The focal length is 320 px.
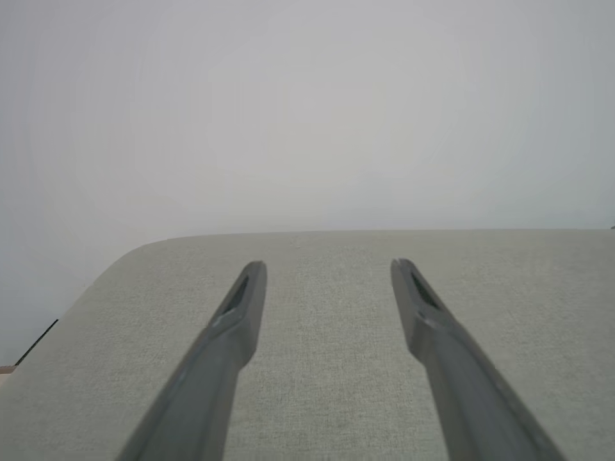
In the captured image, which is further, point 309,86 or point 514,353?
point 309,86

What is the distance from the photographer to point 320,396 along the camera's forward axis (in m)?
0.251

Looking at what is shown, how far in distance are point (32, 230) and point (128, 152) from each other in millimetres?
247

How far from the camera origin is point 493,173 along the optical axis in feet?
1.870

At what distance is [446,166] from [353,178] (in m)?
0.175

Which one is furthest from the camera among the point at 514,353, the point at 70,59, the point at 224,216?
the point at 224,216

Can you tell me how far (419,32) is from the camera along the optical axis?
1.482 ft

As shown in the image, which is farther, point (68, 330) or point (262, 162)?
point (262, 162)

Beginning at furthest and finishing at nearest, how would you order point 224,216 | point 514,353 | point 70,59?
point 224,216
point 70,59
point 514,353

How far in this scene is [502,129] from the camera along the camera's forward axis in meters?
0.531

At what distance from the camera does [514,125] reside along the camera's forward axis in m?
0.527

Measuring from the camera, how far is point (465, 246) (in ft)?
1.354

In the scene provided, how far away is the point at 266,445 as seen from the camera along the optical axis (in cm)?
22.3

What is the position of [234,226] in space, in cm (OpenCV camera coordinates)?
(-13.8, -0.8, 60.8)

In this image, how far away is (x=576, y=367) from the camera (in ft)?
0.801

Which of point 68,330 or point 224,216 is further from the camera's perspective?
point 224,216

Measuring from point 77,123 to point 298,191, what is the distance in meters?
0.367

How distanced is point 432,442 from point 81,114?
61.4cm

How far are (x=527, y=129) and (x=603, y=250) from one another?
259mm

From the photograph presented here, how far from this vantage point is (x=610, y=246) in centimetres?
38.7

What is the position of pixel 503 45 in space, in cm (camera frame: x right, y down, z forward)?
(31.0, -29.5, 45.9)

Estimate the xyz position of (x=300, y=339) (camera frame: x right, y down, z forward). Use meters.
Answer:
(-0.007, 0.103, 0.301)

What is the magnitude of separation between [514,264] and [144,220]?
597 mm
